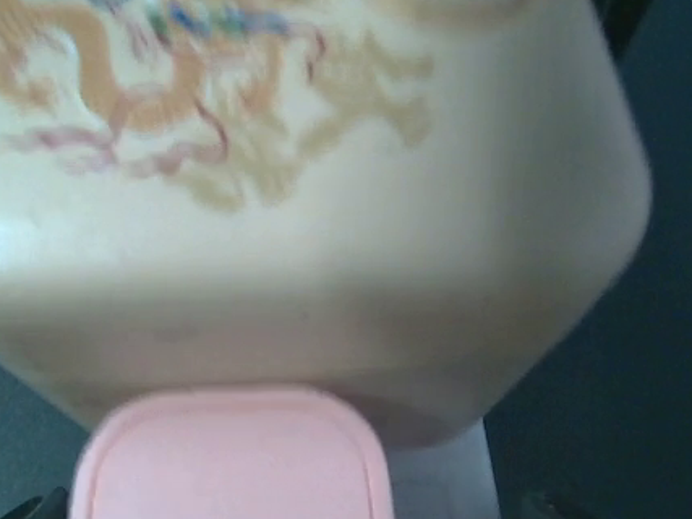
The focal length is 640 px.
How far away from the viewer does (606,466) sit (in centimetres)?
13.3

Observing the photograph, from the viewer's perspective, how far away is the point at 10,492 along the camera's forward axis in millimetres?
118

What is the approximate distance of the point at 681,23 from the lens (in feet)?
0.659

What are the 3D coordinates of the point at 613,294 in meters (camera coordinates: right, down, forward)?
(0.061, 0.008, 0.153)

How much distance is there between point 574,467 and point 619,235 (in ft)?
0.340

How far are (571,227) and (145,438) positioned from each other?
3.7cm

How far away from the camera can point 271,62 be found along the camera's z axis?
0.149 ft

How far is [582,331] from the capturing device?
14.8cm

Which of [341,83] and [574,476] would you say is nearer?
[341,83]

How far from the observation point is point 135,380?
50 mm

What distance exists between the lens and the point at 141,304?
0.126 feet

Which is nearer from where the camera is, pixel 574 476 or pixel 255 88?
pixel 255 88

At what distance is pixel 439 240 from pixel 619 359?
0.395ft

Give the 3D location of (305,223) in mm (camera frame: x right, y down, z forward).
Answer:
(-3, -2, 40)

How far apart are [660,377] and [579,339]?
18 mm

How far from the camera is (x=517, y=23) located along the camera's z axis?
49 millimetres

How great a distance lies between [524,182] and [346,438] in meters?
0.026

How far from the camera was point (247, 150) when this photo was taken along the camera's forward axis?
4.2 cm

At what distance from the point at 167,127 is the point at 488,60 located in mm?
23

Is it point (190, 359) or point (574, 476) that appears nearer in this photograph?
point (190, 359)

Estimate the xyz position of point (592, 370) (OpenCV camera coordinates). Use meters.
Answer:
(0.053, 0.024, 0.143)
